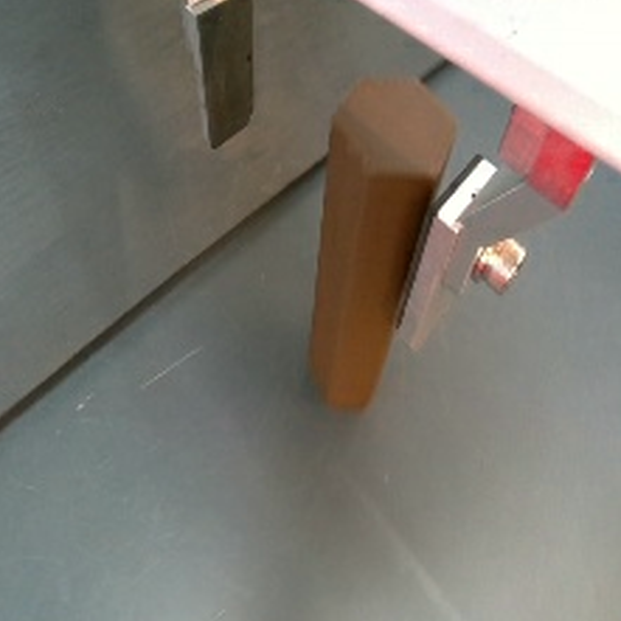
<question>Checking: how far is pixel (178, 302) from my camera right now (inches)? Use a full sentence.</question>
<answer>Looking through the camera, pixel (178, 302) is about 8.1 in away.</answer>
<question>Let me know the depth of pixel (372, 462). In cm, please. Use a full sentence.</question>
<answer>The z-distance from the camera to pixel (372, 462) is 18.0 cm.</answer>
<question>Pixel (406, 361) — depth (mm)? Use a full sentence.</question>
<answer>The distance from the camera to pixel (406, 361) is 201 mm.</answer>
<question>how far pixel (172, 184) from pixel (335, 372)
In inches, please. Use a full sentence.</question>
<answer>Measured point to point, pixel (172, 184) and pixel (335, 372) are 3.9 in apart.</answer>
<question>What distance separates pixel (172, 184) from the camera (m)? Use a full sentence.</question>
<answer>From where the picture was taken, pixel (172, 184) is about 0.198 m away.</answer>
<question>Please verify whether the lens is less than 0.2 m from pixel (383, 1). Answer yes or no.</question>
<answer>yes</answer>
